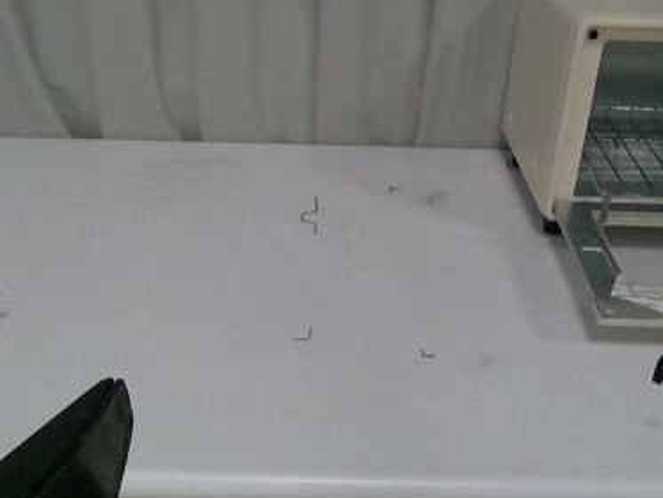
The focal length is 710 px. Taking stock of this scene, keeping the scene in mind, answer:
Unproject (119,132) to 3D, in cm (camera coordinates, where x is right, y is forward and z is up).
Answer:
(-23.3, 78.2, 12.9)

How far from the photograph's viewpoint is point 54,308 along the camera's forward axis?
55.0 centimetres

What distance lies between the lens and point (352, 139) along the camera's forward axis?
2.549 ft

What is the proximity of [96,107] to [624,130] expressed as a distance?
565mm

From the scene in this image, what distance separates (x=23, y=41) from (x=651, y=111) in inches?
25.69

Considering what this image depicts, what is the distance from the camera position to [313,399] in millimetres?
469

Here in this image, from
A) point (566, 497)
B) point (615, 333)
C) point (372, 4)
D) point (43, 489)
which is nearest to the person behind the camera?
point (43, 489)

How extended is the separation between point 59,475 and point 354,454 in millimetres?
365

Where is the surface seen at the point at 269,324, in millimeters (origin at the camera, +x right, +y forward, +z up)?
(-47, 537, -57)

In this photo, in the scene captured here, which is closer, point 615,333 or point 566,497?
point 566,497

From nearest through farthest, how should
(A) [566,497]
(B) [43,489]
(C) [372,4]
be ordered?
(B) [43,489] → (A) [566,497] → (C) [372,4]

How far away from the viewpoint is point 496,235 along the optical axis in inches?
25.77

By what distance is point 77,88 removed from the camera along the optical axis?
0.77 meters

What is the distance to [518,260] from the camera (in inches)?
24.30

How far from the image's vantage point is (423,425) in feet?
1.47

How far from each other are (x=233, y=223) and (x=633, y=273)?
35.3 centimetres

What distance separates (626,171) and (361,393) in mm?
358

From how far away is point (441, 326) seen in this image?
0.54 m

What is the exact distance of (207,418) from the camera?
455mm

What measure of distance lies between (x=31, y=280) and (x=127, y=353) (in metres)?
0.13

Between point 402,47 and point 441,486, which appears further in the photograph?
point 402,47

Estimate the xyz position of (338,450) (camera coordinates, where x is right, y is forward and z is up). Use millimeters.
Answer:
(4, 432, -122)

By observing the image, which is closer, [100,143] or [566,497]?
[566,497]
